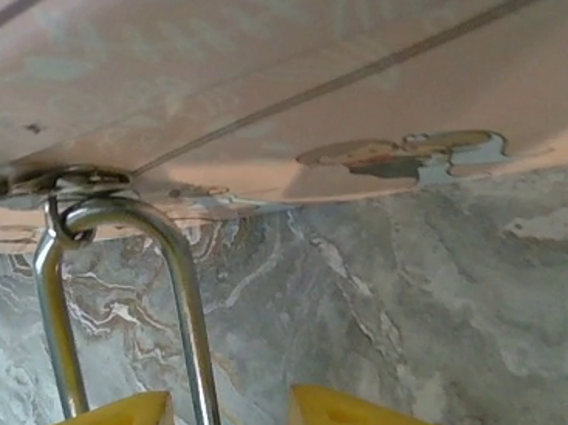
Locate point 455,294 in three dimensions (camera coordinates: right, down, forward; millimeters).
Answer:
(30, 14, 109)

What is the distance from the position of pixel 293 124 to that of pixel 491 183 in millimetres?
52

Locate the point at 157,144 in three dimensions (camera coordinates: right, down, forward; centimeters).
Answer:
(-1.5, -0.8, 7.2)

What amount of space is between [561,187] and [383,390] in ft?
0.155

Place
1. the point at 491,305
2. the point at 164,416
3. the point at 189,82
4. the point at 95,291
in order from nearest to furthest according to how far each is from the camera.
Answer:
1. the point at 189,82
2. the point at 164,416
3. the point at 491,305
4. the point at 95,291

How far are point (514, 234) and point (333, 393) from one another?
0.135 feet

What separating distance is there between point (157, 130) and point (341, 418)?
0.046m

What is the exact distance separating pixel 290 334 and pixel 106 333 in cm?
6.2

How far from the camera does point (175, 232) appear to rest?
0.304ft

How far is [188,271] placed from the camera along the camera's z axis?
0.097m

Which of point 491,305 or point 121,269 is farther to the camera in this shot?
point 121,269

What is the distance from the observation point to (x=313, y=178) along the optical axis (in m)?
0.096

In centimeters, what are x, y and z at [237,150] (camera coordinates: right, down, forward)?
(-0.6, -0.8, 7.7)

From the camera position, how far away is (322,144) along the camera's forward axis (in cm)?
7.8

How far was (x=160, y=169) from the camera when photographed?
0.082 metres

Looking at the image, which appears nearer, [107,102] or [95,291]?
[107,102]

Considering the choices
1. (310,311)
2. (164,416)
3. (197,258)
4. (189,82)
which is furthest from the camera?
(197,258)

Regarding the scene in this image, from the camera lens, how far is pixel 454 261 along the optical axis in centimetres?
11.0

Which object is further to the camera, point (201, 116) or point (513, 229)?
point (513, 229)

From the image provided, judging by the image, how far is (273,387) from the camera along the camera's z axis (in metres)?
0.129

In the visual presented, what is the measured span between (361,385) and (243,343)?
30 millimetres

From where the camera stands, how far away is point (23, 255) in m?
0.192

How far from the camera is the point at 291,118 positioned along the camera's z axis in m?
0.067
